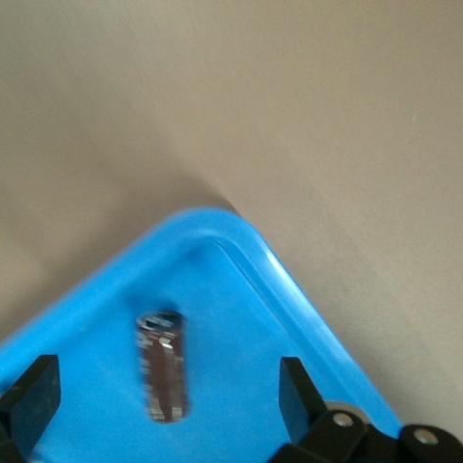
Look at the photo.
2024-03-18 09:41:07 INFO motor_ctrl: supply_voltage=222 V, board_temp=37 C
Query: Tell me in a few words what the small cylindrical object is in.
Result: In the blue tray
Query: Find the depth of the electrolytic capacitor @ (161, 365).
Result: About 20.8 centimetres.
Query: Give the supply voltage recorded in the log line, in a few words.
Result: 222 V
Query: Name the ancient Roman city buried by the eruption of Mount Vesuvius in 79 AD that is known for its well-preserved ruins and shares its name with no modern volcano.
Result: Pompeii
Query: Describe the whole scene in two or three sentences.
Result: A blue tray with a rounded corner and raised rim rests on a plain beige surface. A small dark brown cylinder with a silvery-edged end and pale markings is inside it. Black gripper fingers with metal screws show at the lower left and lower right edges of the photo.
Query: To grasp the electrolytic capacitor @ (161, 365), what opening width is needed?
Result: About 2.5 centimetres.
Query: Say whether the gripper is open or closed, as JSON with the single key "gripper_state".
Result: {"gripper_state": "open"}
